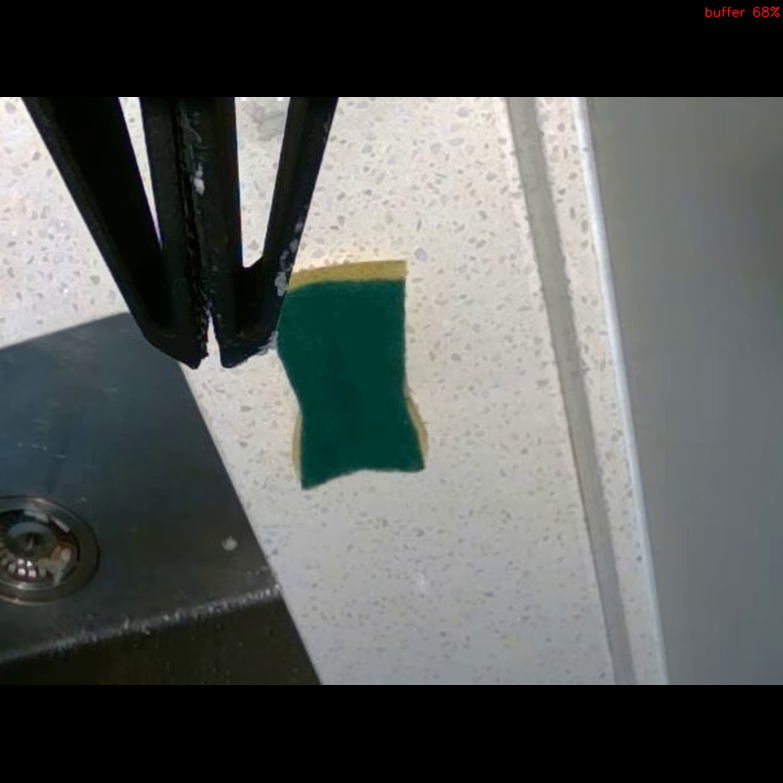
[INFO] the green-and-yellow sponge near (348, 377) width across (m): 0.050
